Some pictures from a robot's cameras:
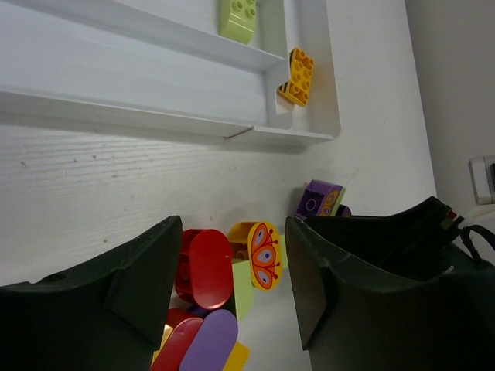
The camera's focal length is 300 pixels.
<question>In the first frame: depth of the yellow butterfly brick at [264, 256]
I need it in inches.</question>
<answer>~10.7 inches</answer>
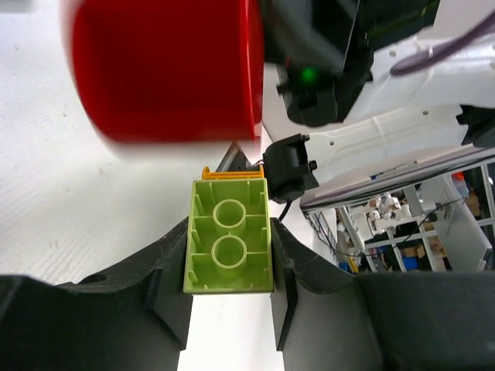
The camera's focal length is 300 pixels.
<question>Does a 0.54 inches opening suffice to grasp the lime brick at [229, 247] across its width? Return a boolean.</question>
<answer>false</answer>
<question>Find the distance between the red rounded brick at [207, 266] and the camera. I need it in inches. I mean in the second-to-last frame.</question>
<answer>~9.3 inches</answer>
